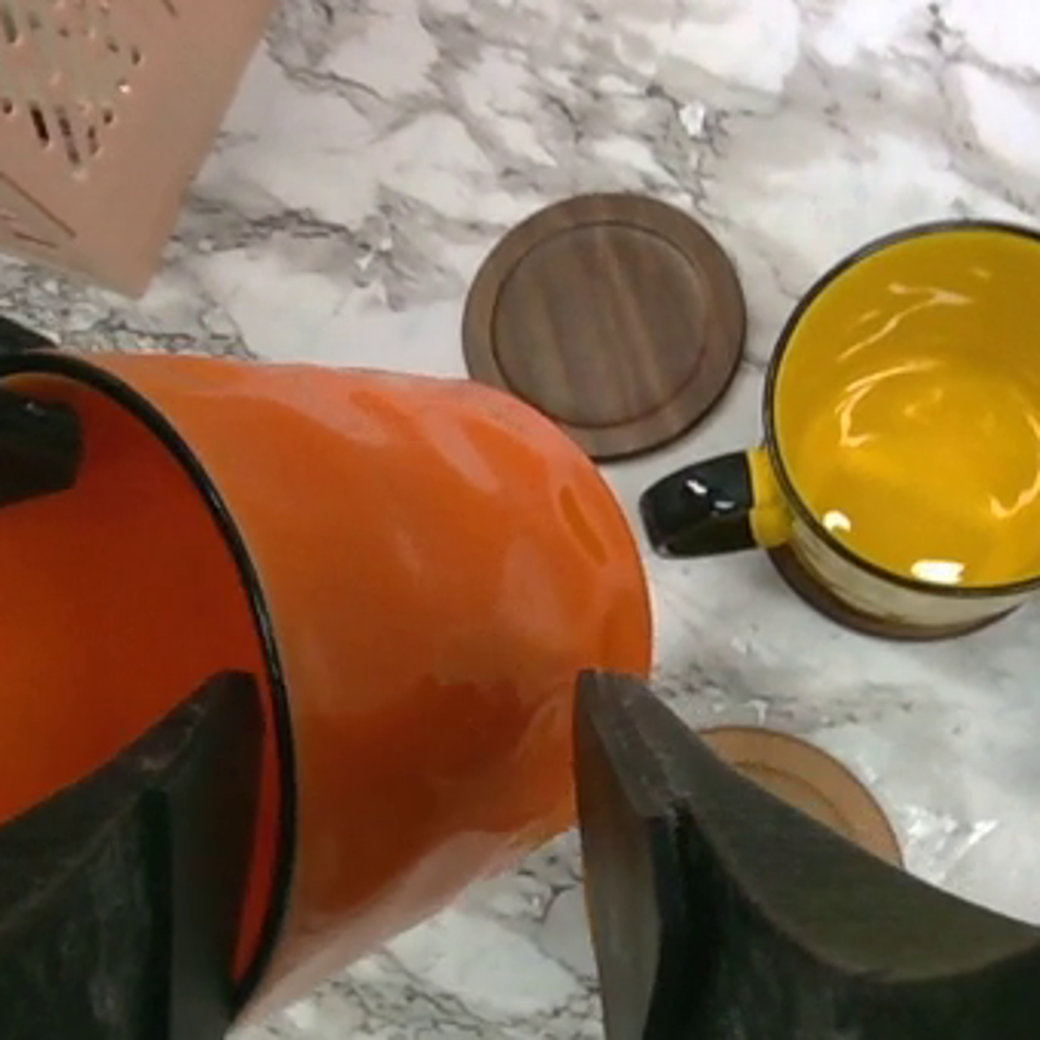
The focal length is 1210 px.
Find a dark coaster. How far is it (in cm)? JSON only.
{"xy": [607, 310], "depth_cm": 38.4}
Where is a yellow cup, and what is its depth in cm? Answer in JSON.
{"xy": [968, 445], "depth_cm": 34.4}
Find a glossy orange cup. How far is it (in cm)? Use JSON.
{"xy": [390, 546], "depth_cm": 14.3}
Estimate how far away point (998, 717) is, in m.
0.344
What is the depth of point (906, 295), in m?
0.303
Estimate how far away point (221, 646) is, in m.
0.201
